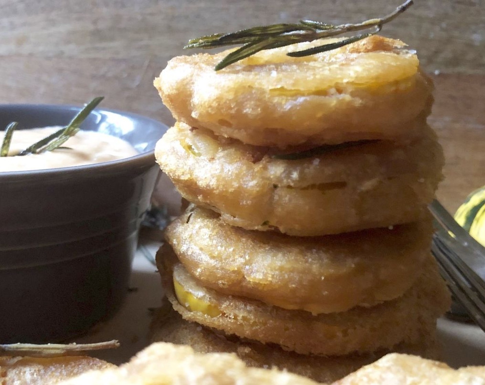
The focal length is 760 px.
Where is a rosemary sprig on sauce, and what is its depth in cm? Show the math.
Position in the image: (62, 132)
Endpoints: (21, 155), (103, 98)
Apparent size = sqrt((103 - 21)^2 + (155 - 98)^2) = 100 px
Real size ≈ 2.8 cm
Distance from the camera = focal length * real size / apparent size = 760 * 2.8 / 100 = 21.3 cm
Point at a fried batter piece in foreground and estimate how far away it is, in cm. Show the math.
Position in the image: (307, 325)
Endpoints: (174, 308), (448, 308)
Apparent size = 448 - 174 = 274 px
Real size ≈ 6.0 cm
Distance from the camera = focal length * real size / apparent size = 760 * 6.0 / 274 = 16.6 cm
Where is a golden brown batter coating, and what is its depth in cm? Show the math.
Position in the image: (304, 183)
Endpoints: (163, 169), (434, 189)
Apparent size = sqrt((434 - 163)^2 + (189 - 169)^2) = 272 px
Real size ≈ 5.7 cm
Distance from the camera = focal length * real size / apparent size = 760 * 5.7 / 272 = 15.9 cm
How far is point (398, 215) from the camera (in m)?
0.161
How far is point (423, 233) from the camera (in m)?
0.175
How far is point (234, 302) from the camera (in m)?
0.166
